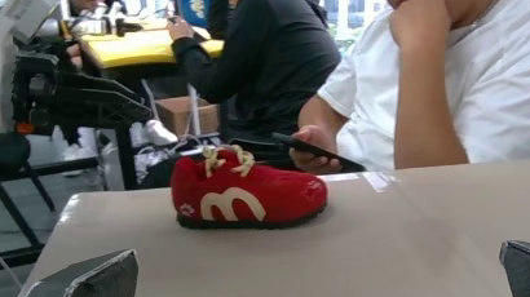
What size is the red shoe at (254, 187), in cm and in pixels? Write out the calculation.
Physical span ≈ 15.5 cm
Endpoints: (171, 187), (326, 187)
Span in the image = 326 − 171 = 155 px
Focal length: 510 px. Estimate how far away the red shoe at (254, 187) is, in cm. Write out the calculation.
Depth = focal length × physical span / span in the image = 510 × 15.5 / 155 = 51.0 cm
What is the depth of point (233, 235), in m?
0.485
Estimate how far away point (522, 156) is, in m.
0.671
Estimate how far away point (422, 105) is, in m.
0.700
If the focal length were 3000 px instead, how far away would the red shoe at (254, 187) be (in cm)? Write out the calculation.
Depth = focal length × physical span / span in the image = 3000 × 15.5 / 155 = 300.0 cm
